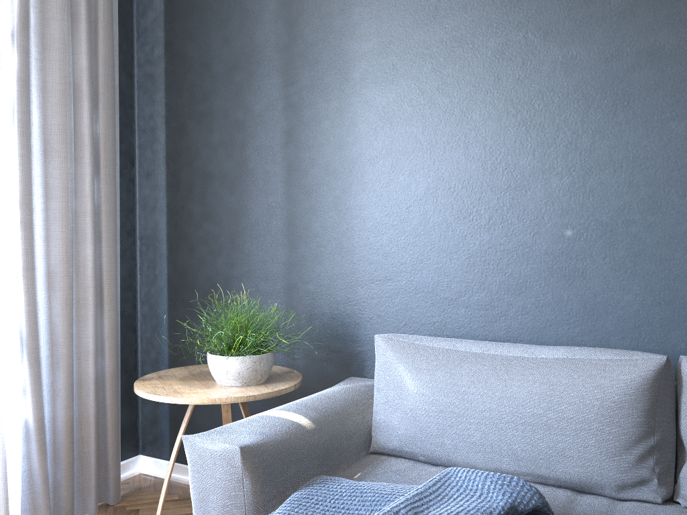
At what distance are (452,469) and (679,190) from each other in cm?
108

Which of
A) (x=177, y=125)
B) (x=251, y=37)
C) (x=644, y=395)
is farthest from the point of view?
(x=177, y=125)

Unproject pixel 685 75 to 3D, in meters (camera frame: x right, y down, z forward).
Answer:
(1.02, -0.57, 1.77)

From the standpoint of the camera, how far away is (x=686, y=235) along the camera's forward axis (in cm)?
178

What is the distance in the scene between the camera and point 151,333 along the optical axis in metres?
2.84

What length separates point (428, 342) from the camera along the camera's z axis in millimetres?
1879

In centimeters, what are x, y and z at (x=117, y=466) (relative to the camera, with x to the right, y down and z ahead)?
(-96, 84, 252)

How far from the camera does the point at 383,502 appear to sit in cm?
146

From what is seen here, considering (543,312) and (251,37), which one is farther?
(251,37)

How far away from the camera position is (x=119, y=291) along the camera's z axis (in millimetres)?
2597

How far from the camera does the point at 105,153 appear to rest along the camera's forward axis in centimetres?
245

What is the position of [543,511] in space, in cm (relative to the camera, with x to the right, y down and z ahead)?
(46, 57, 137)

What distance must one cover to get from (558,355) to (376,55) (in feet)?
4.22

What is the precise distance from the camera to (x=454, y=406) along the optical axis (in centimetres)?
172

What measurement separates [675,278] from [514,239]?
1.62ft

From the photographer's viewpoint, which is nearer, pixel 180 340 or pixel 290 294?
pixel 290 294

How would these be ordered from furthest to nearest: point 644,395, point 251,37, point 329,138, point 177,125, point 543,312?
point 177,125 > point 251,37 > point 329,138 > point 543,312 > point 644,395

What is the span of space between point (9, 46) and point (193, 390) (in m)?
1.37

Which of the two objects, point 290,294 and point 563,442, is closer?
point 563,442

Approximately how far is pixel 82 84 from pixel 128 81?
0.50 meters

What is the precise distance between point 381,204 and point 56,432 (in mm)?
1535

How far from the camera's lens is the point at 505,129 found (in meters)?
2.02

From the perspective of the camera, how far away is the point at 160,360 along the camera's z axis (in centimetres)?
282
